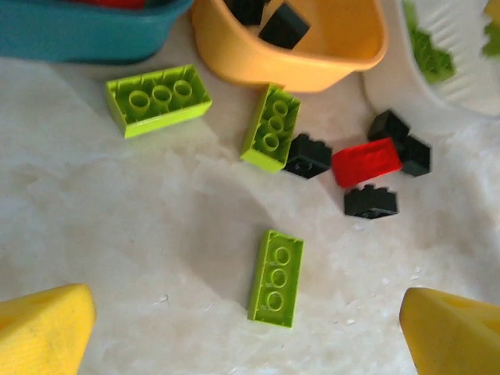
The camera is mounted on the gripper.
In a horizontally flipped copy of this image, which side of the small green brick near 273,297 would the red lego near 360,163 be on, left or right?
Left.
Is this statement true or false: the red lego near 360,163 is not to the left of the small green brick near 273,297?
True.
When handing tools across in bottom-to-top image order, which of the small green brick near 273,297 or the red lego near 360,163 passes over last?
The red lego.
